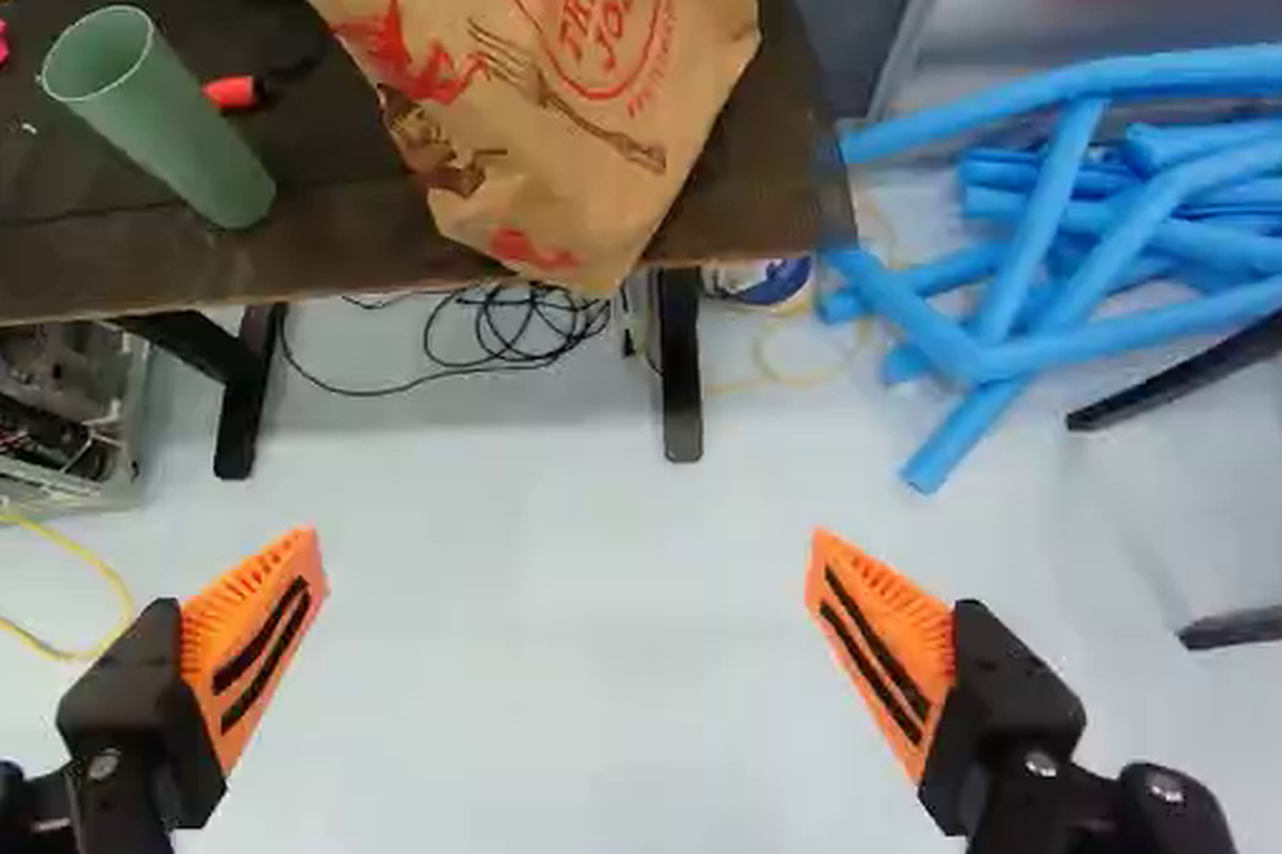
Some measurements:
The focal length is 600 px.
1. If a curtain were drawn across the photo starting from the right edge, would the green cup be hidden before the centre is?
no
2. Should a rope on the green cup be pulled rightwards to centre it in the frame?
yes
